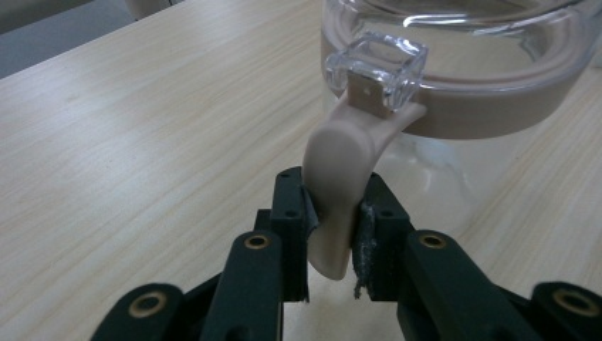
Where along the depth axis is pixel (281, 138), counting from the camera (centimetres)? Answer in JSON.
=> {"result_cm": 19.9}
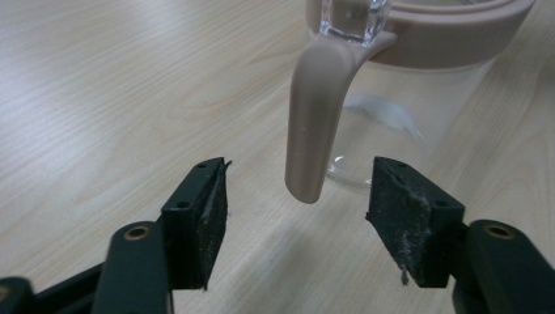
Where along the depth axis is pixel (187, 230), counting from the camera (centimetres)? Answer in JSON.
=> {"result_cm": 7.0}
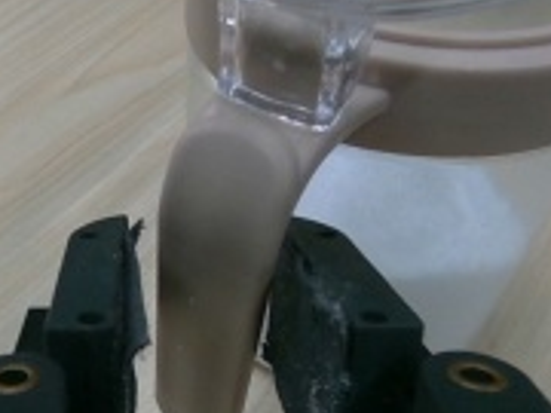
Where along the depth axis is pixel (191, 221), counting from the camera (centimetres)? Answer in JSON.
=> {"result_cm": 9.1}
